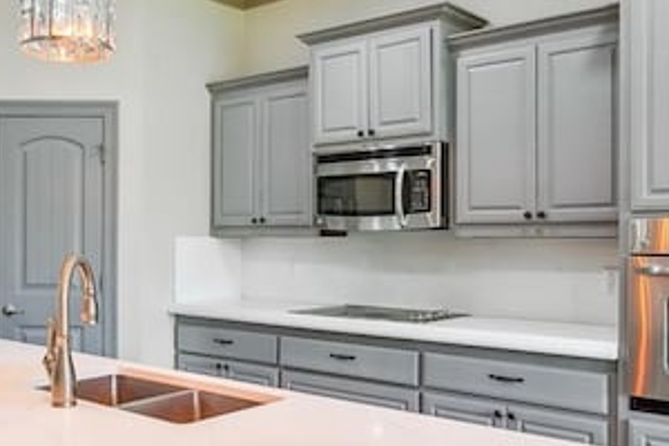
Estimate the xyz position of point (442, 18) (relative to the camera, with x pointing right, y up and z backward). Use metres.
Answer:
(0.45, 0.88, -3.60)

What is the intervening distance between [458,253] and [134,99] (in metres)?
1.80

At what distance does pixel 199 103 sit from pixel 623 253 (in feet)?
8.10

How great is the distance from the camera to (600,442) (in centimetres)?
292

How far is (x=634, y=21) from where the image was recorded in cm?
285

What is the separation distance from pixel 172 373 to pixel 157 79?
2.41 metres

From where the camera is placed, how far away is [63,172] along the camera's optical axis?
406 centimetres

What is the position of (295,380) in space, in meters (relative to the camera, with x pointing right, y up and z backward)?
(-0.19, -0.72, -3.69)

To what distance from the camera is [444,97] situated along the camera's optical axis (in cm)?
360

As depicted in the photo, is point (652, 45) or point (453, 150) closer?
point (652, 45)

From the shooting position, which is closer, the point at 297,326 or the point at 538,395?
the point at 538,395

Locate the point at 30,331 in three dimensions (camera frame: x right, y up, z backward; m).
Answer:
(-1.60, -0.57, -4.03)

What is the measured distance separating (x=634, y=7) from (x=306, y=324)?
1.79 metres

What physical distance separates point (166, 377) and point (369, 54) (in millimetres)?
2165

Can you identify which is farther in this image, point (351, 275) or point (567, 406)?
point (351, 275)

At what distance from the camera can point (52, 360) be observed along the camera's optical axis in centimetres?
174

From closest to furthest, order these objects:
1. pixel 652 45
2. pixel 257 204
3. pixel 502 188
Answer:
1. pixel 652 45
2. pixel 502 188
3. pixel 257 204

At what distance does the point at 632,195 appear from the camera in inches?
113

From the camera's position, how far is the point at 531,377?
3.06 metres

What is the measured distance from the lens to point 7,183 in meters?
4.01

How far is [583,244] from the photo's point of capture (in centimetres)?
358

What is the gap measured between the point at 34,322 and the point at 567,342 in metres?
2.61

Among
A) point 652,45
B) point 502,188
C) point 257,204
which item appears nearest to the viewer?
point 652,45
